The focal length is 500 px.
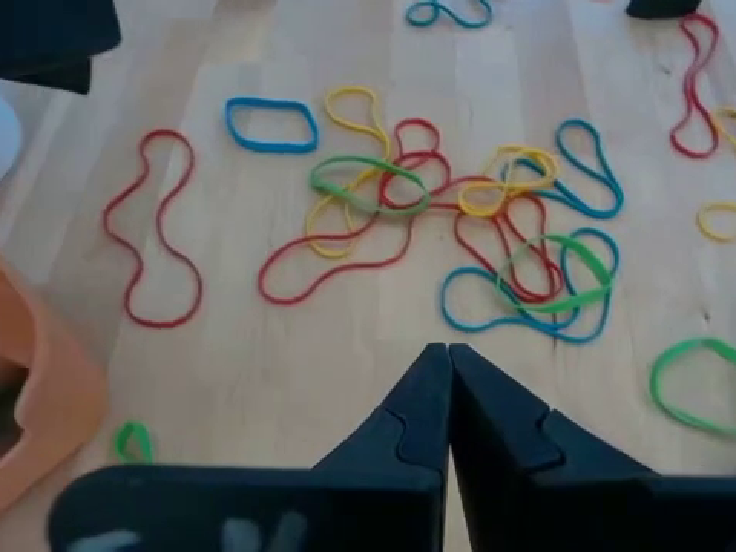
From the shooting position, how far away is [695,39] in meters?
0.38

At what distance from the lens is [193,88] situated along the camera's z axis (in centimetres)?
35.7

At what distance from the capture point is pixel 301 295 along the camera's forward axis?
0.923ft

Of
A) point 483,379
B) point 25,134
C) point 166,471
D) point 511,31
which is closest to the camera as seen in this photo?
point 166,471

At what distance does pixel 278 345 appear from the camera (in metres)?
0.27

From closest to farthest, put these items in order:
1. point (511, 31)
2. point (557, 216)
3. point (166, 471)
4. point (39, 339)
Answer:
point (166, 471) → point (39, 339) → point (557, 216) → point (511, 31)

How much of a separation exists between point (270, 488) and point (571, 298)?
266mm

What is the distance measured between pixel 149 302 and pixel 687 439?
0.29 metres

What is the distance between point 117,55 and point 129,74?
0.02 metres

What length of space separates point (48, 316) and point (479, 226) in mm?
223

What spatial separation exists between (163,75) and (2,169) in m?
0.12

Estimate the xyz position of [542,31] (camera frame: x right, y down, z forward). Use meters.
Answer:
(0.136, -0.191, 0.383)

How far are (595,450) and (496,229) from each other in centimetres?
24.8

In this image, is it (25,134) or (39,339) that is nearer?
(39,339)

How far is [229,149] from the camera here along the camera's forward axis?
1.085 ft

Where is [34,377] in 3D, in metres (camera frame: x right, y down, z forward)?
(-0.118, 0.036, 0.179)

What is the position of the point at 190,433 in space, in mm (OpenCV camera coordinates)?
(-87, 78, 247)

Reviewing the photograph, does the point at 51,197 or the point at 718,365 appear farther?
the point at 51,197

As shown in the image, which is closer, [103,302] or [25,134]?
[103,302]

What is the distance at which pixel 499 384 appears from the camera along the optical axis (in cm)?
8.3

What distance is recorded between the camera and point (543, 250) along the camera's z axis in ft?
0.95

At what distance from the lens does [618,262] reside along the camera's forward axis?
11.28 inches

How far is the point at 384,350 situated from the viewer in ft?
0.87
